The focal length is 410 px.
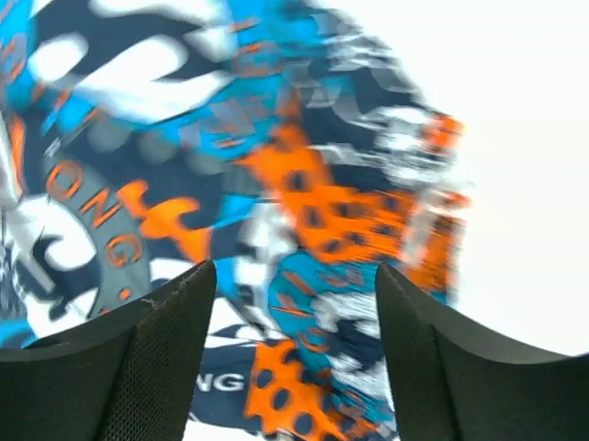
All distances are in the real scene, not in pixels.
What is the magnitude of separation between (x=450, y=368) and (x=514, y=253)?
200 millimetres

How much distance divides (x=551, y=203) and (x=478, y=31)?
110 mm

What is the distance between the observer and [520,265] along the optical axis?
0.238m

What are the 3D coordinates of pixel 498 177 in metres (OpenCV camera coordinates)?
(0.122, -0.025, 0.235)

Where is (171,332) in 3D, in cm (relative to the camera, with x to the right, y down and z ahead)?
(-3.1, 2.9, 10.5)

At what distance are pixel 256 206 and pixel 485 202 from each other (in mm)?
136

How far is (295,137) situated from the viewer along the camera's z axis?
234mm

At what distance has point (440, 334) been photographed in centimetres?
8.1

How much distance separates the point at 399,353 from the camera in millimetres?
106

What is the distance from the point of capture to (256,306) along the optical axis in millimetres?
242

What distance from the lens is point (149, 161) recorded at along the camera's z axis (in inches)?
9.73

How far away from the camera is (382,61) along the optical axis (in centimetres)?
23.5

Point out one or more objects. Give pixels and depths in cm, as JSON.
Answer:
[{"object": "blurred shorts", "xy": [229, 180], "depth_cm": 23.9}]

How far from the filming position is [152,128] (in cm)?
24.5

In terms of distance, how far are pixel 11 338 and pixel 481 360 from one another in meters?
0.314
